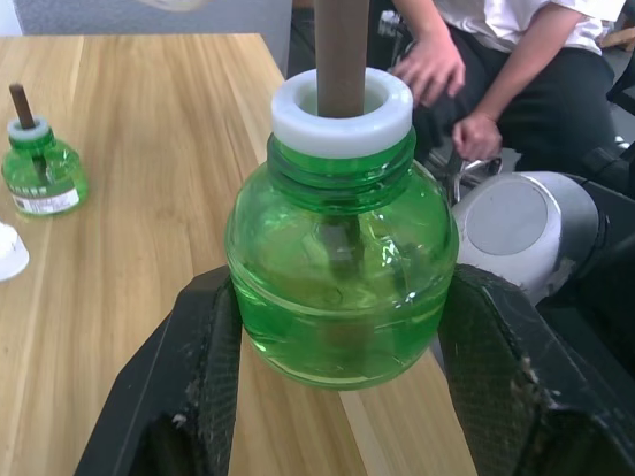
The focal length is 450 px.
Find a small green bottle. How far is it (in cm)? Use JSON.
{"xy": [43, 173], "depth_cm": 25.3}
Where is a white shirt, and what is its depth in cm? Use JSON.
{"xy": [490, 2], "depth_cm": 89.9}
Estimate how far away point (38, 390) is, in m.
0.193
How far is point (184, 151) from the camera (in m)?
0.332
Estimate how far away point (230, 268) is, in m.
0.083
